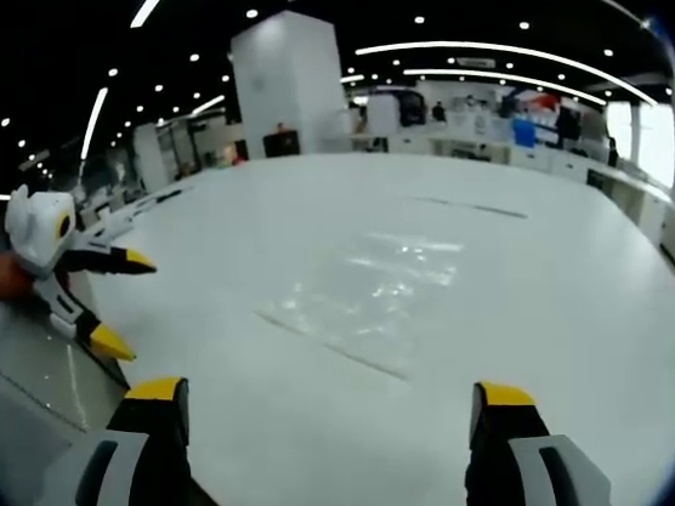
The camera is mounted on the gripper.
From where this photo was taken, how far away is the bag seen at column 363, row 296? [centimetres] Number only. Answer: 26.0
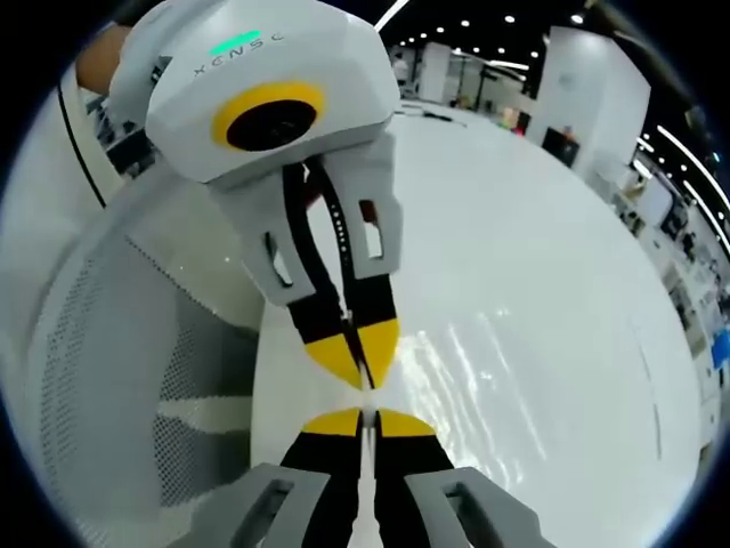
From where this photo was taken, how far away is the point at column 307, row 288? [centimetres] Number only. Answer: 11.3
